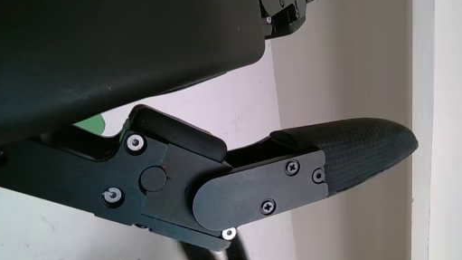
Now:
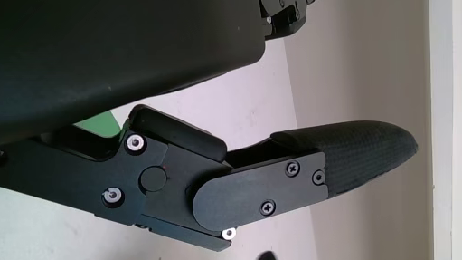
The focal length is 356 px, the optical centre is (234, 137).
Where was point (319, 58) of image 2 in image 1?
[306, 68]
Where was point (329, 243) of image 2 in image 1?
[309, 252]
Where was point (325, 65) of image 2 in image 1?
[311, 75]
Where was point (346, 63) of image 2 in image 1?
[332, 75]
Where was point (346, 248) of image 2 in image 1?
[326, 258]
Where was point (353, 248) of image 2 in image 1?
[332, 258]
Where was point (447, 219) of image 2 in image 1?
[424, 231]
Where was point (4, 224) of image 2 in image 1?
out of view
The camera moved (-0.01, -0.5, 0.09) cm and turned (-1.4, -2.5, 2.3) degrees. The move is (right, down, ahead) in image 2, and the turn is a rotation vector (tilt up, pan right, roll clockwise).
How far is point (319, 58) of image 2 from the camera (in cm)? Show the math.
Same point in image 1: (306, 68)
Lens distortion: small
With the camera's turn undone = (306, 68) rotated by (1.4, 2.5, -2.3) degrees = (320, 55)
Shift in y = 55 - 58 = -3 px, too small to triangulate
Estimated depth ≈ 59.0 cm
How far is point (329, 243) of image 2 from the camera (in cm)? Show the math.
Same point in image 1: (309, 252)
Lens distortion: small
With the camera's turn undone = (309, 252) rotated by (1.4, 2.5, -2.3) degrees = (329, 240)
Shift in y = 240 - 243 = -3 px, too small to triangulate
Estimated depth ≈ 70.0 cm
